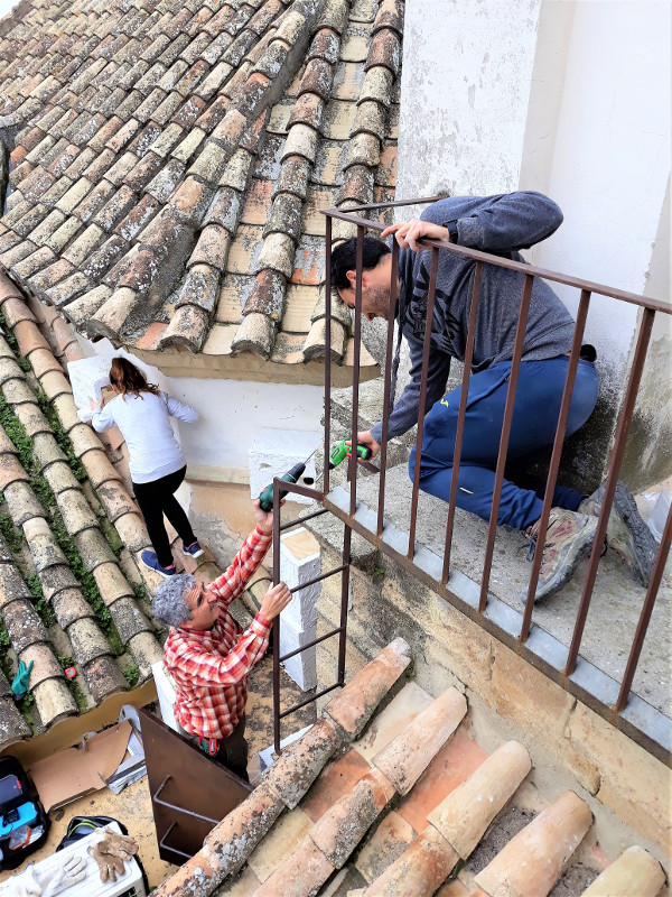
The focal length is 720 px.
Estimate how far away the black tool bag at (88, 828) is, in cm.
394.1
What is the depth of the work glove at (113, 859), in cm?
360.7
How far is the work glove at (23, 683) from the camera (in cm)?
437.5
